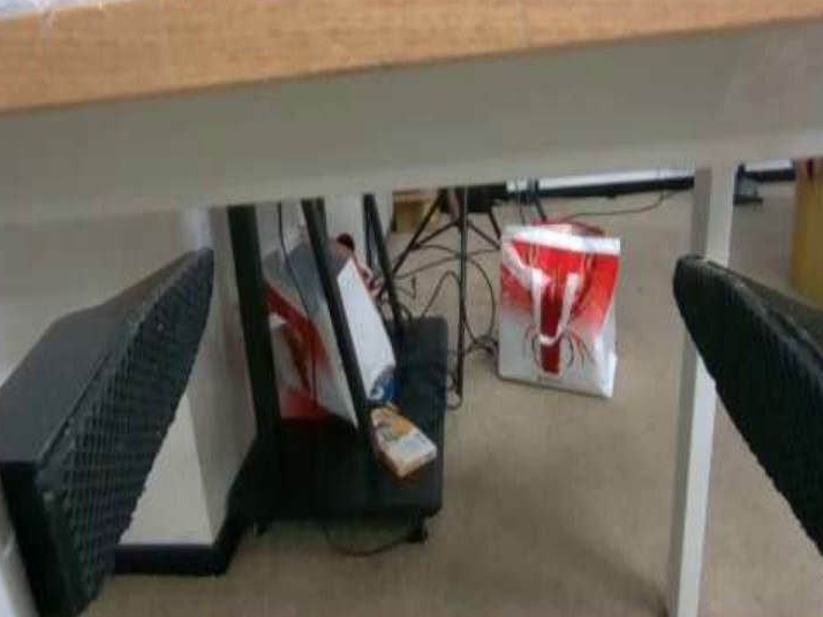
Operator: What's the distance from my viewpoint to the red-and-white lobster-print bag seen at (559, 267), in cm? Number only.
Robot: 136.3
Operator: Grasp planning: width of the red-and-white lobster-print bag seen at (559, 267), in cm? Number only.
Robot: 27.3
